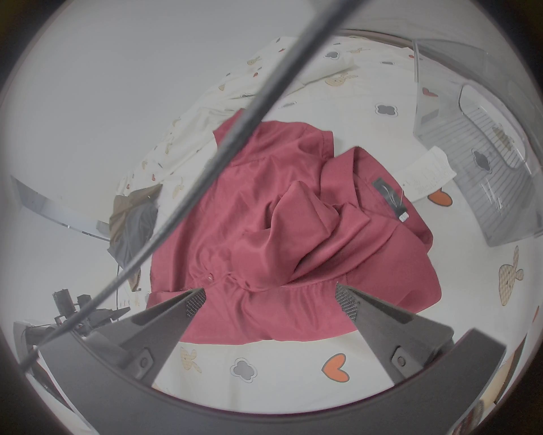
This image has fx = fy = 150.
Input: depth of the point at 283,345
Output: 0.162 metres
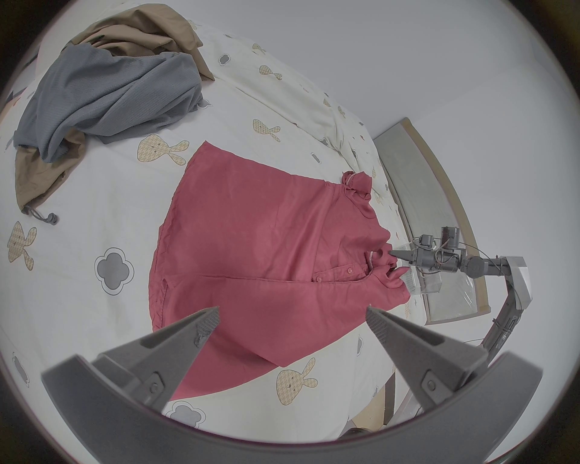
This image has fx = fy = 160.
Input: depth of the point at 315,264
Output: 0.276 metres
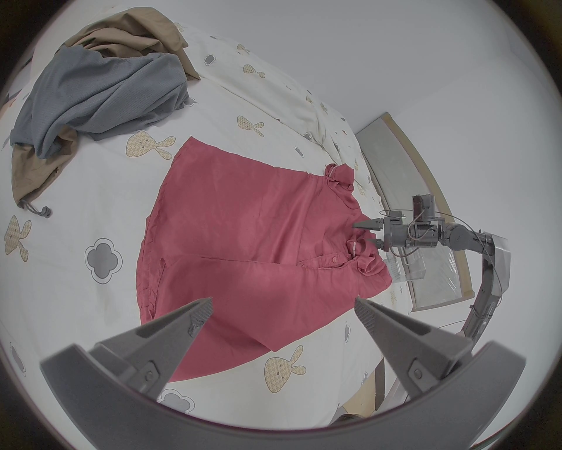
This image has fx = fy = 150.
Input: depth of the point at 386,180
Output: 0.984 metres
